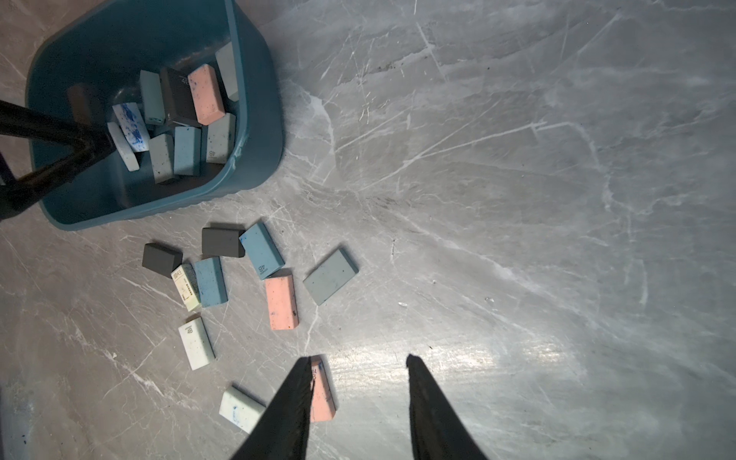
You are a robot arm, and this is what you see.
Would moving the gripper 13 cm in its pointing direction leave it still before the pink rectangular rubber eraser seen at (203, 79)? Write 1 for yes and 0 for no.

1

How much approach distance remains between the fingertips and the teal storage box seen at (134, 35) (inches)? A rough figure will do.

9 in.

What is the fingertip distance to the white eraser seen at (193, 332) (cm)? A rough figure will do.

25 cm.

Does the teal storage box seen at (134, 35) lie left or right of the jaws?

Left.

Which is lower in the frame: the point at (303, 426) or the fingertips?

The point at (303, 426).

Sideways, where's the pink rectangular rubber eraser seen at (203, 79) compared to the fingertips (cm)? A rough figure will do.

Left: 14 cm.

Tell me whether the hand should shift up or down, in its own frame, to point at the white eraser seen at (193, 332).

Down.

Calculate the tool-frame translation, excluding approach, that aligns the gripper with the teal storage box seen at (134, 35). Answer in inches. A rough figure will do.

Left: 8 in, then up: 5 in.

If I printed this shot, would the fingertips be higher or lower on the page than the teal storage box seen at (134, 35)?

Lower.

